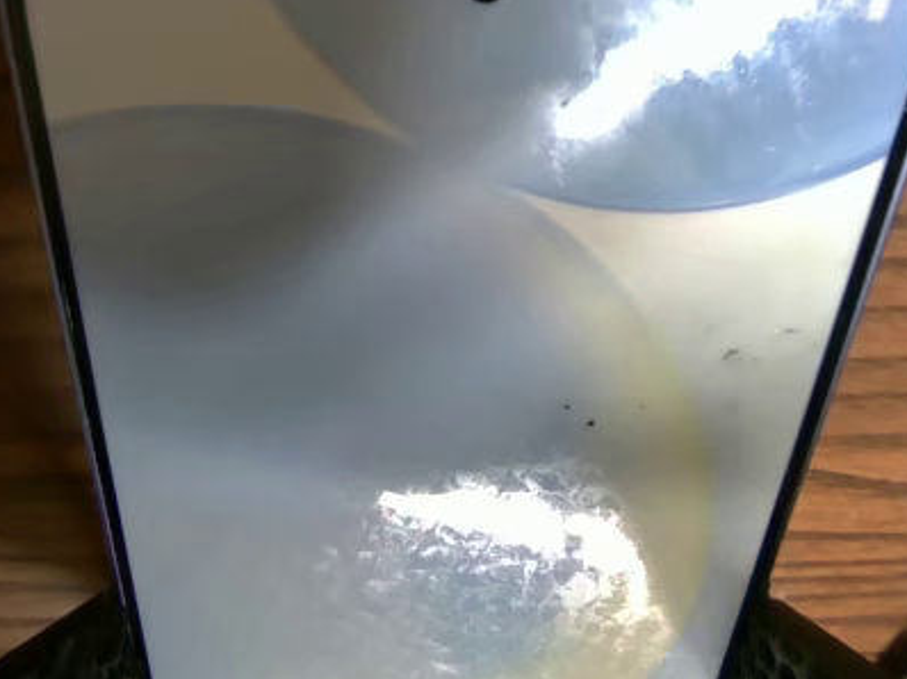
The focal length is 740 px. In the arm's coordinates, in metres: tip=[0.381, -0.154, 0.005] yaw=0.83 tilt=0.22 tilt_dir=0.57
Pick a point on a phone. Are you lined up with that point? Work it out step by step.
Phone: at (470, 199)
Where the gripper would land: (440, 632)
Gap right in the picture: about 0.001 m
Gap up in the picture: about 0.058 m
Picture right, in the arm's axes = (cos(yaw), sin(yaw)) = (cos(0.83), sin(0.83)) = (0.675, 0.738)
Picture up, in the arm's axes = (-sin(yaw), cos(yaw)) = (-0.738, 0.675)
Move = gap right * picture right + gap up * picture up = 0.001 * (0.675, 0.738) + 0.058 * (-0.738, 0.675) = (-0.042, 0.040) m
Goal = tip + move = (0.381, -0.154) + (-0.042, 0.040) = (0.339, -0.114) m
Distance to move = sqrt((-0.042)^2 + 0.040^2) = 0.058 m
Lined up (within 0.02 m)? 0.058 >= 0.02, so no
